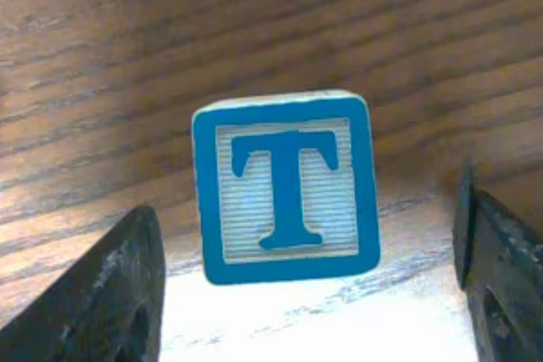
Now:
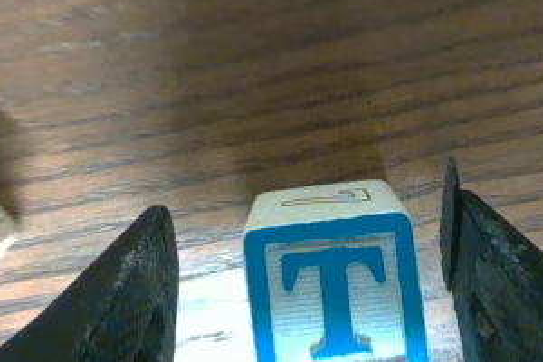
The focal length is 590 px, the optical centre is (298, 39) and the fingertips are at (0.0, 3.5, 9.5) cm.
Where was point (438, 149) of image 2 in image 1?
[415, 49]
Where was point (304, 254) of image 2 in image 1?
[255, 137]
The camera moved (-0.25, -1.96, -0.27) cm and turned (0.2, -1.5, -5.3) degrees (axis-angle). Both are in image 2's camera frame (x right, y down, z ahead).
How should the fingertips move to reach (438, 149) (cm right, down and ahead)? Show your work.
In image 1: (415, 49)
Lens distortion: small
Without the rotation = (415, 49) rotated by (-0.2, 1.5, 5.3) degrees = (430, 63)
Disparity in y = 63 - 149 = -86 px
Pixels from centre = 63 - 39 = 24 px
Depth = (focal length * move down - pixels from centre * move ahead) / disparity = (590 * (-1.96) - 24 * (-0.27)) / (-86) = (-1156.4 - (-6.48)) / (-86) = -1149.92 / (-86) = 13.4 cm
Right of the camera = (x - centre x) * depth / focal length = (438 - 298) * 13.4 / 590 = 3.2 cm
Down from the camera = (y - centre y) * depth / focal length = (149 - 39) * 13.4 / 590 = 2.5 cm
Offset = (right, down, depth) - fingertips = (3.2, 2.5, 13.4) - (0.0, 3.5, 9.5) = (3.2, -1.0, 3.9) cm
Would the fingertips close on that exact spot? no
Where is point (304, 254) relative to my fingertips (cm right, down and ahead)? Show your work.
In image 1: (255, 137)
Lens distortion: small
Without the rotation = (255, 137) rotated by (-0.2, 1.5, 5.3) degrees = (262, 135)
Disparity in y = 135 - 254 = -119 px
Pixels from centre = 135 - 39 = 96 px
Depth = (focal length * move down - pixels from centre * move ahead) / disparity = (590 * (-1.96) - 96 * (-0.27)) / (-119) = (-1156.4 - (-25.92)) / (-119) = -1130.48 / (-119) = 9.5 cm
Right of the camera = (x - centre x) * depth / focal length = (304 - 298) * 9.5 / 590 = 0.1 cm
Down from the camera = (y - centre y) * depth / focal length = (254 - 39) * 9.5 / 590 = 3.5 cm
Offset = (right, down, depth) - fingertips = (0.1, 3.5, 9.5) - (0.0, 3.5, 9.5) = (0.1, 0.0, 0.0) cm
Would the fingertips close on that exact spot? yes
